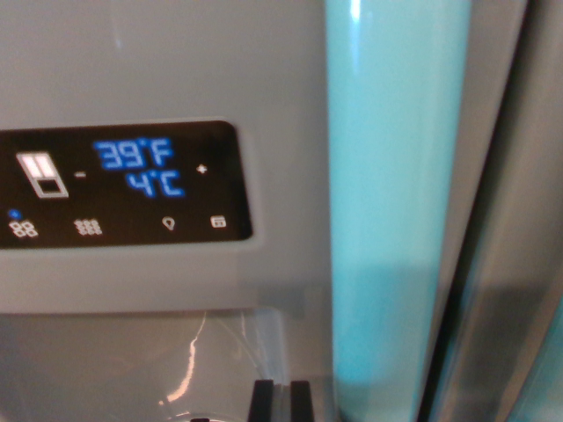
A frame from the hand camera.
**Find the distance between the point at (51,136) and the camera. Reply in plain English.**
The point at (51,136) lies at roughly 4.8 inches from the camera.

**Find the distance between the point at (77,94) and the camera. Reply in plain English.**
The point at (77,94) lies at roughly 4.5 inches from the camera.

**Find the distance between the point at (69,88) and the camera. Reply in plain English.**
The point at (69,88) lies at roughly 4.5 inches from the camera.

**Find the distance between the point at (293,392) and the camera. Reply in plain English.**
The point at (293,392) lies at roughly 5.4 inches from the camera.

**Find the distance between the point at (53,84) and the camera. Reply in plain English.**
The point at (53,84) lies at roughly 4.5 inches from the camera.

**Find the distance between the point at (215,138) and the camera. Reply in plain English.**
The point at (215,138) lies at roughly 4.7 inches from the camera.

